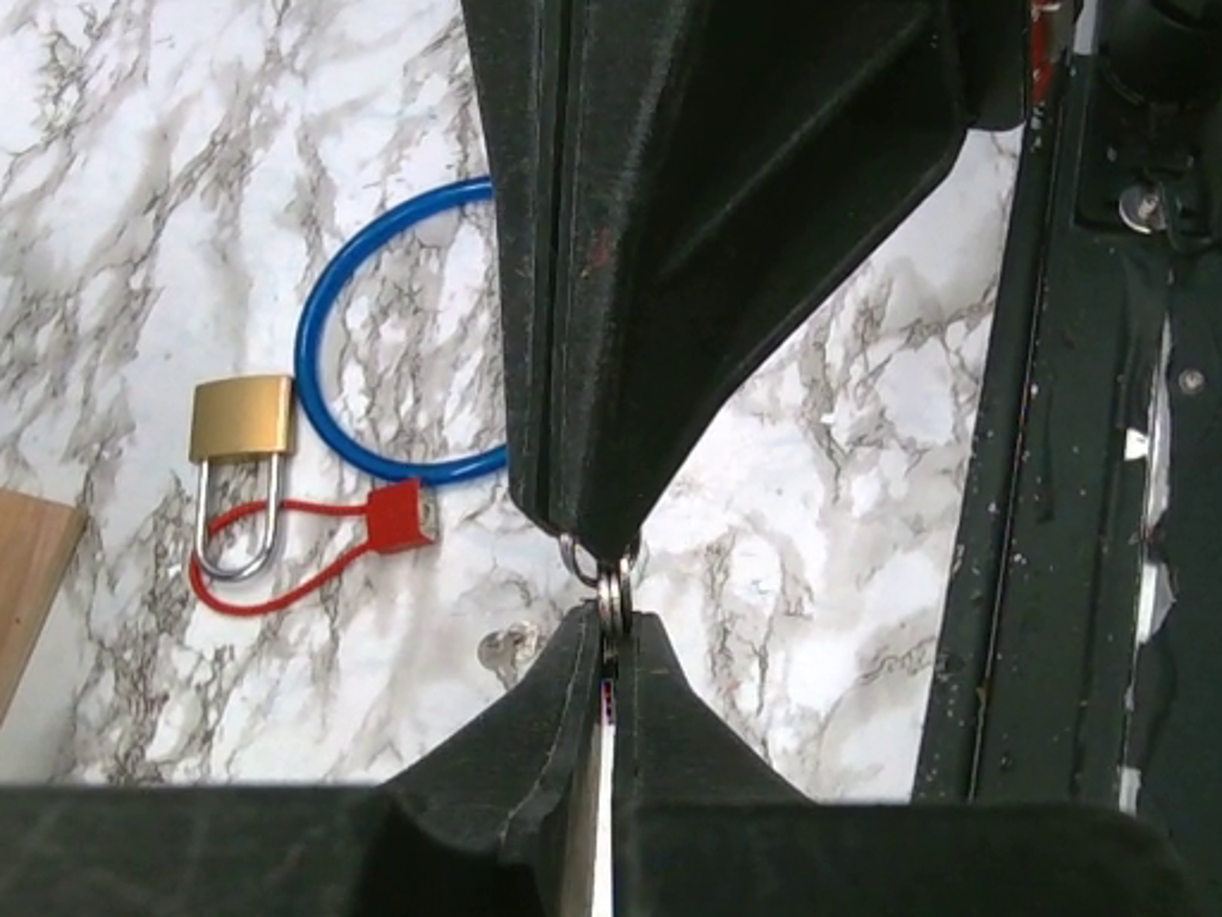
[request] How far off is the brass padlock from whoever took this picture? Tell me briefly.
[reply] It's roughly 0.507 m from the lens.
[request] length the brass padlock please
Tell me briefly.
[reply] Probably 0.111 m.
